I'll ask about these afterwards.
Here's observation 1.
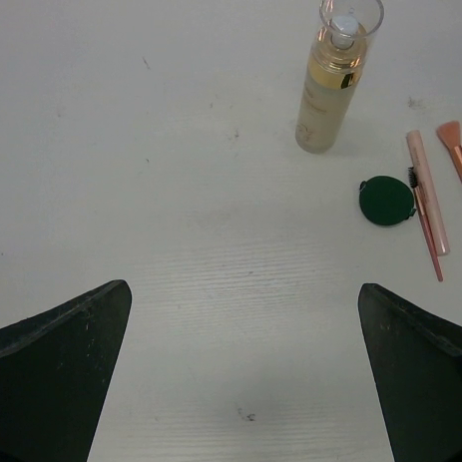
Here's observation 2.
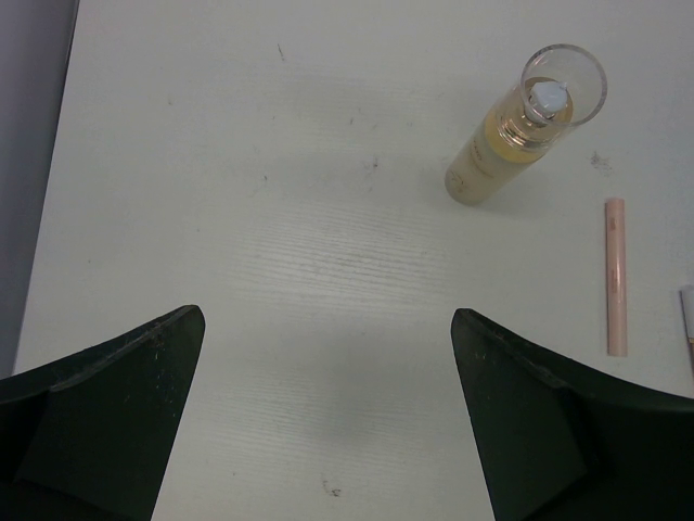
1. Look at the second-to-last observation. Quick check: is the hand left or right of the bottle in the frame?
left
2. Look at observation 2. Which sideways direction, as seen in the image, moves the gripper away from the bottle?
left
